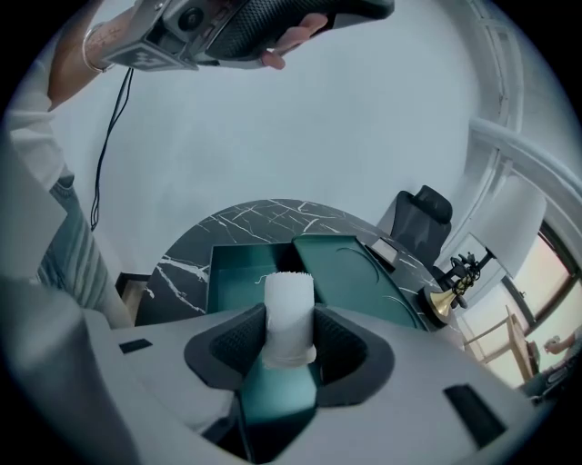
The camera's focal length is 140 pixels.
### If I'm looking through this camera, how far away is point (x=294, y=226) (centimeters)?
39.0

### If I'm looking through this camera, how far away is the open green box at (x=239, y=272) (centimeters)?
21.7

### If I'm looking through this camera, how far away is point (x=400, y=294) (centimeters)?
17.4

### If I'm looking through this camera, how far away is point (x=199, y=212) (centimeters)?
56.6

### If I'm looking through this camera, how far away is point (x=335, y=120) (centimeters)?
47.6

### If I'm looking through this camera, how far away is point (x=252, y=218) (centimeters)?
36.4

